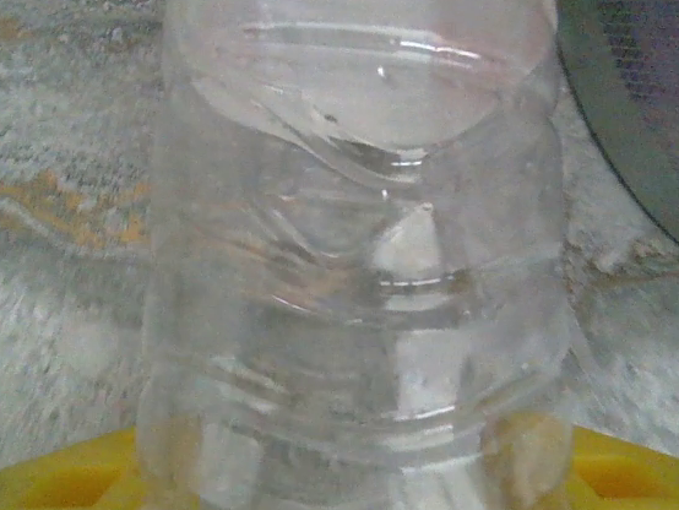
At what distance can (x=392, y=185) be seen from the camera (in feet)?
0.444

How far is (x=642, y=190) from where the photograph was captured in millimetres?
165

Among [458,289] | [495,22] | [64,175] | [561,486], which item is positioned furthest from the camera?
[495,22]

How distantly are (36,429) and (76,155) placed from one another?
0.060 meters

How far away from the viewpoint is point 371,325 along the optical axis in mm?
125

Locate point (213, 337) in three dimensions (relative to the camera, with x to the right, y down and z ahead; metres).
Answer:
(-0.029, 0.019, 0.109)

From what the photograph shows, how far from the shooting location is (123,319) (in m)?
0.107

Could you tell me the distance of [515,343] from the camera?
0.142 meters

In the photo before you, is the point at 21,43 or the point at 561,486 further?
the point at 21,43

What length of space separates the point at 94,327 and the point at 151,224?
0.026m

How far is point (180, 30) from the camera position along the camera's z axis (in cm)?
12.2

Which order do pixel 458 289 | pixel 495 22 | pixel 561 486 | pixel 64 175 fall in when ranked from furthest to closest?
pixel 495 22
pixel 458 289
pixel 64 175
pixel 561 486

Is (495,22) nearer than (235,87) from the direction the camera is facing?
No

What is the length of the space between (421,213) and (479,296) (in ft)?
0.097

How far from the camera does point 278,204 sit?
0.123 metres

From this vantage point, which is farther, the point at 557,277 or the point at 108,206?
the point at 557,277

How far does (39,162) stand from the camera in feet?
0.346

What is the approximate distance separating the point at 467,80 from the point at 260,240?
0.086 meters

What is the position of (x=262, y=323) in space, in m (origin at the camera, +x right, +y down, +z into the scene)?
(-0.018, 0.016, 0.115)

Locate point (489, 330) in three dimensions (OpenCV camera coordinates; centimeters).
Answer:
(4.3, 2.2, 13.9)

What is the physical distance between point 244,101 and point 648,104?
0.400 ft

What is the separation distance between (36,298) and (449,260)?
10.4 centimetres

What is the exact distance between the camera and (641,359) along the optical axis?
6.39 inches
